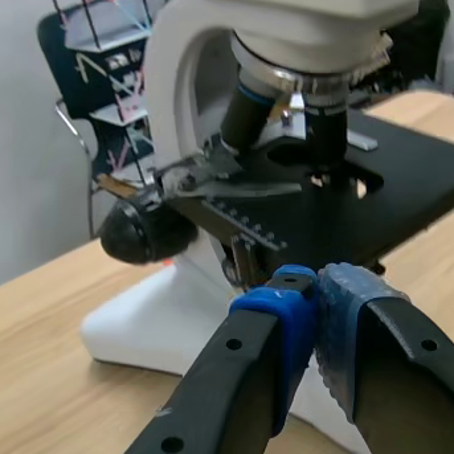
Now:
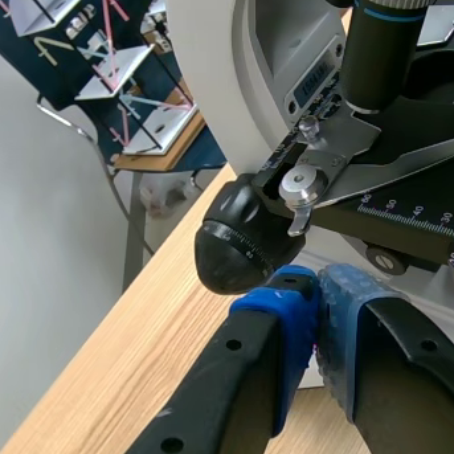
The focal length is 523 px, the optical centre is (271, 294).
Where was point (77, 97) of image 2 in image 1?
[92, 114]
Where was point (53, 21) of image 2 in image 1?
[99, 48]
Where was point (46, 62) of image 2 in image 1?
[79, 77]
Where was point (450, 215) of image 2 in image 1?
[246, 220]
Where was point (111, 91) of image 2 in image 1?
[122, 121]
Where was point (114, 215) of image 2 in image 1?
[80, 226]
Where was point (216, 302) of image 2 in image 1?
[117, 292]
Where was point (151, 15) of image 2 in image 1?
hidden
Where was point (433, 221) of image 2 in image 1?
[235, 220]
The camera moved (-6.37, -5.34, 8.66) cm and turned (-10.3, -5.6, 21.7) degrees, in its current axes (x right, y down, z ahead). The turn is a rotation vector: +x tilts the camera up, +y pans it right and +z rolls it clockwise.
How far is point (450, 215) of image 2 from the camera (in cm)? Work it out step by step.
Same point in image 1: (246, 220)
Lens distortion: small
Without the rotation = (246, 220) rotated by (10.3, 5.6, -21.7) degrees = (251, 129)
Disparity in x = 251 − 450 = -199 px
Pixels from centre = 251 − 271 = -20 px
Depth = (focal length × move right − pixels from centre × move ahead) ÷ disparity = (523 × (-6.37) − (-20) × 8.66) ÷ (-199) = (-3331.51 − (-173.2)) ÷ (-199) = -3158.31 ÷ (-199) = 15.9 cm
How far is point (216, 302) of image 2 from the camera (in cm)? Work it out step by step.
Same point in image 1: (117, 292)
Lens distortion: small
Without the rotation = (117, 292) rotated by (10.3, 5.6, -21.7) degrees = (162, 247)
Disparity in y = 247 − 302 = -55 px
Pixels from centre = 247 − 294 = -47 px
Depth = (focal length × move down − pixels from centre × move ahead) ÷ disparity = (523 × (-5.34) − (-47) × 8.66) ÷ (-55) = (-2792.82 − (-407.02)) ÷ (-55) = -2385.8 ÷ (-55) = 43.4 cm
